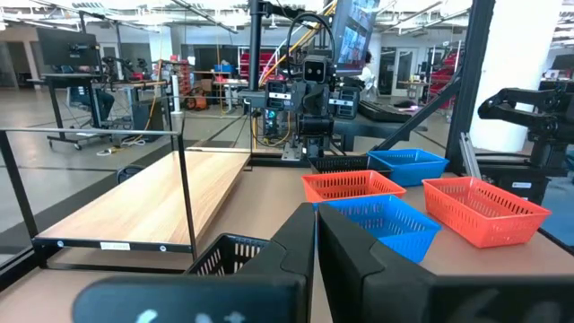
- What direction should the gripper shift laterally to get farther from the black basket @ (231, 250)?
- Right.
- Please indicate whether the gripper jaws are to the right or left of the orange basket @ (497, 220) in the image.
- Left.
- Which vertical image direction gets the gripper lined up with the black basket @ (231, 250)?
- Down.
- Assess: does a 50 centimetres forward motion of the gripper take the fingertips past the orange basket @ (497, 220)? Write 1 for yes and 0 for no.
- 1
